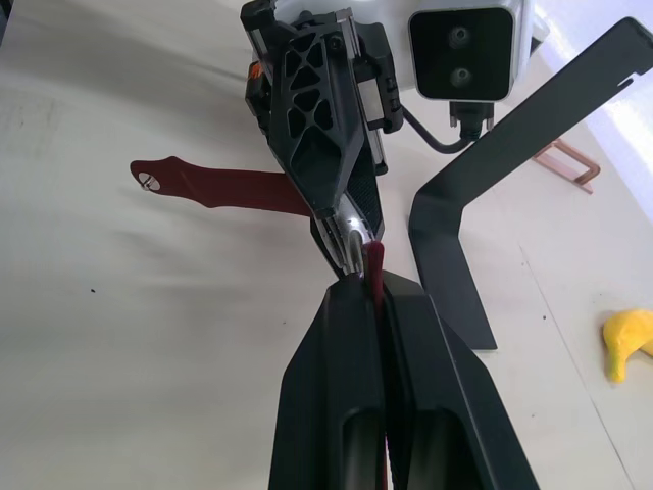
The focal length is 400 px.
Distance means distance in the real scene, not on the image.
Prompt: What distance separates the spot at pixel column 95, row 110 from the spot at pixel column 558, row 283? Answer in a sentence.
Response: They're about 0.410 metres apart.

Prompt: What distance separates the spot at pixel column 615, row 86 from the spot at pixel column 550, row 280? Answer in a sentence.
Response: They're about 0.210 metres apart.

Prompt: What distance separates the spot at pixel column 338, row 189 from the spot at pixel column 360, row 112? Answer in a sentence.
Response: They're about 0.039 metres apart.

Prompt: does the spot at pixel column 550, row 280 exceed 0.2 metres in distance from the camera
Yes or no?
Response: Yes.

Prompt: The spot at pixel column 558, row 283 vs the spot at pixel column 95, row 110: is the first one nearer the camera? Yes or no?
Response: No.

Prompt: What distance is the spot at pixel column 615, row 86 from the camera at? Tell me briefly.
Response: About 0.222 metres.

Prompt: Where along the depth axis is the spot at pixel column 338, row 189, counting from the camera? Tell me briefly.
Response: 0.111 metres from the camera.

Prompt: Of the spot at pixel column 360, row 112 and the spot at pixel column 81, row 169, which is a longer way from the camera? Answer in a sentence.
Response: The spot at pixel column 81, row 169 is the farther one.

